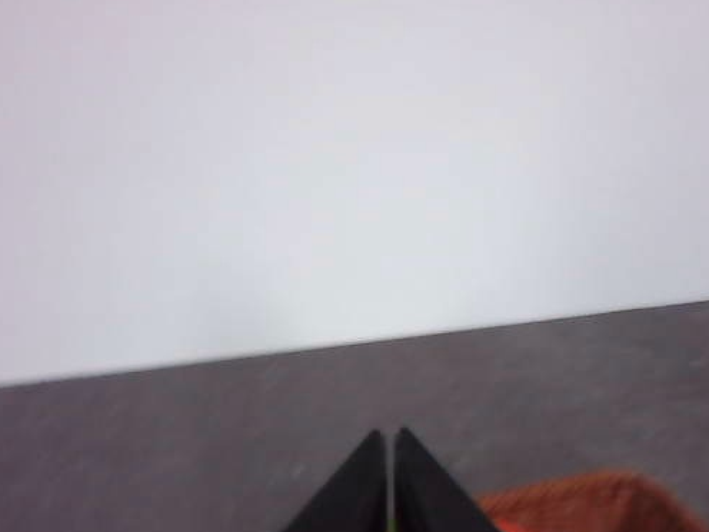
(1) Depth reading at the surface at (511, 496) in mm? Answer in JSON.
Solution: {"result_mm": 451}
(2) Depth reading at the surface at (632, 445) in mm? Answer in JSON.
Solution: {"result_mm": 596}
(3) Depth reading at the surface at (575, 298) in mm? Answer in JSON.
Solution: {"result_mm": 815}
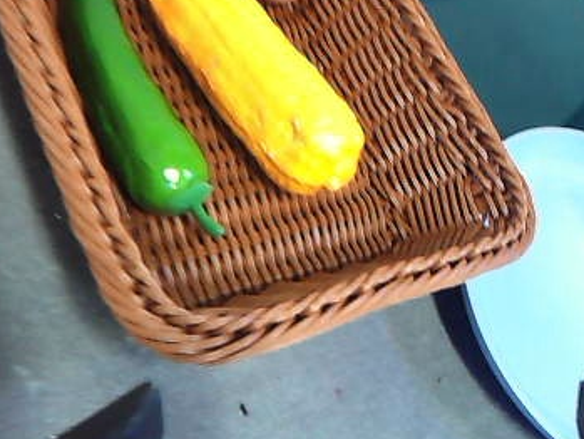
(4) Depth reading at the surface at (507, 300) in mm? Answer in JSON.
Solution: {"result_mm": 384}
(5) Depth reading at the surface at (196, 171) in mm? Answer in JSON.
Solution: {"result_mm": 304}
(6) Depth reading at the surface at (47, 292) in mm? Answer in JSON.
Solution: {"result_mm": 303}
